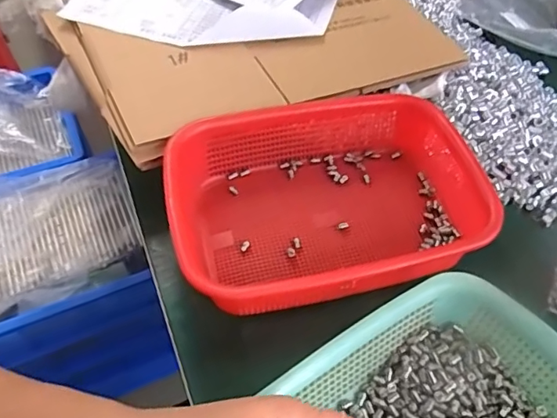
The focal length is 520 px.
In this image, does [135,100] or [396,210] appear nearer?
[396,210]

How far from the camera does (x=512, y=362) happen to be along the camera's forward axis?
1.330 ft

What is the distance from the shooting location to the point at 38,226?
0.955 m

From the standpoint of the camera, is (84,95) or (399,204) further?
(84,95)

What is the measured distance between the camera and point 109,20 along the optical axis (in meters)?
0.630

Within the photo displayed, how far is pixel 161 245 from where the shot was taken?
511 mm

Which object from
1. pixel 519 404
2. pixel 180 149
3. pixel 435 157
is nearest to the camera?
pixel 519 404

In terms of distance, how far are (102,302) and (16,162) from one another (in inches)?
14.08

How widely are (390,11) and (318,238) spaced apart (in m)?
0.372

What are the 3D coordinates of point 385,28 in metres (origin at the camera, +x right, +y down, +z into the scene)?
(0.141, -0.237, 0.673)

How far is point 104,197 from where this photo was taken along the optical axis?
0.935m

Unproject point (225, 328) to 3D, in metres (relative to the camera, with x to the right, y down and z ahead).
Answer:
(-0.046, 0.104, 0.465)

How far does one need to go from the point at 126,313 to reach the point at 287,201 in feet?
1.649

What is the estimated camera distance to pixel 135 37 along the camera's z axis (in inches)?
24.16

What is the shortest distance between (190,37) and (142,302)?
1.616 feet

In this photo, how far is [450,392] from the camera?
400 millimetres

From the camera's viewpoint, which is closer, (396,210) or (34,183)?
(396,210)

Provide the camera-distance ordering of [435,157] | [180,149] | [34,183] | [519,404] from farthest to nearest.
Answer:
[34,183]
[435,157]
[180,149]
[519,404]

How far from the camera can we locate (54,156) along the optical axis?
41.07 inches

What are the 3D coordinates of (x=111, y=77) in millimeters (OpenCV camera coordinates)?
(-182, -144, 590)

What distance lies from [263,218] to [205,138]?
9.8 centimetres

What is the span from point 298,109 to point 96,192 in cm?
52.3

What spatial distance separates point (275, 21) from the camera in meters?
0.630
